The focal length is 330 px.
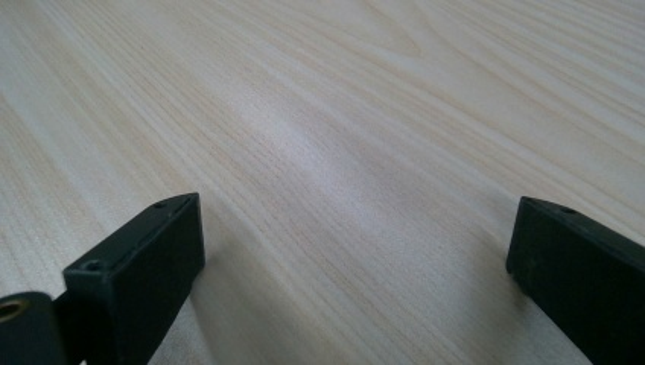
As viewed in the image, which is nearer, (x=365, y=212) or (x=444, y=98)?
(x=365, y=212)

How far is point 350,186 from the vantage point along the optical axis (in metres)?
0.11

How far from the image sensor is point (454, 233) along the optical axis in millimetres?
102

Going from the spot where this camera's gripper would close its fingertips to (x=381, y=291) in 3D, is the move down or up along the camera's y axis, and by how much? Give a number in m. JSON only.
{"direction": "down", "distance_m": 0.023}

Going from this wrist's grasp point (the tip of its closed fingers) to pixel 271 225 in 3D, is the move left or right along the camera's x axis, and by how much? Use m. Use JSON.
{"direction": "left", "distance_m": 0.025}

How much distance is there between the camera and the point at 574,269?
6.8 cm

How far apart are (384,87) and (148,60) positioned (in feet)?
0.32

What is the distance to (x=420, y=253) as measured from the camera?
0.327ft

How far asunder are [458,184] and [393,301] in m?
0.04

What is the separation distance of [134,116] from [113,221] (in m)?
0.04

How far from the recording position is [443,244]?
101 mm

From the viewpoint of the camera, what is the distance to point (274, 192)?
0.11m

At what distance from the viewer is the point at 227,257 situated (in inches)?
3.91

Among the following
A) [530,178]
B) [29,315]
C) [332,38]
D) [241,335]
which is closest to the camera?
[29,315]

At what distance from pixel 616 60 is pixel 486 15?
0.06 m

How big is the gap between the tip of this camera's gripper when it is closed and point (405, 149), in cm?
2.9

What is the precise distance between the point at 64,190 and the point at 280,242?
0.248 ft

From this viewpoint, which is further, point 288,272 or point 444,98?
point 444,98

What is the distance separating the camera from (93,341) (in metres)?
0.05

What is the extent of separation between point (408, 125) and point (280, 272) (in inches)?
2.73

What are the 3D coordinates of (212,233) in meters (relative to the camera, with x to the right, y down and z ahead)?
(-0.034, 0.016, 0.103)

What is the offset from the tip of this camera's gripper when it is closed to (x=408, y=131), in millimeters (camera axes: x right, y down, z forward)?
(23, -27, 8)

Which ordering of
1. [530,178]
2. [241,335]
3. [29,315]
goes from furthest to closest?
1. [530,178]
2. [241,335]
3. [29,315]

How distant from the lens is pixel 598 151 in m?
0.12

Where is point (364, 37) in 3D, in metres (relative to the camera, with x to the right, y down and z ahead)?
(0.019, -0.064, 0.143)

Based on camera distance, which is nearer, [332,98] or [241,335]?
[241,335]

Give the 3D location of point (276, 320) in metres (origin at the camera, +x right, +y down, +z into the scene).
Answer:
(-0.012, 0.038, 0.091)
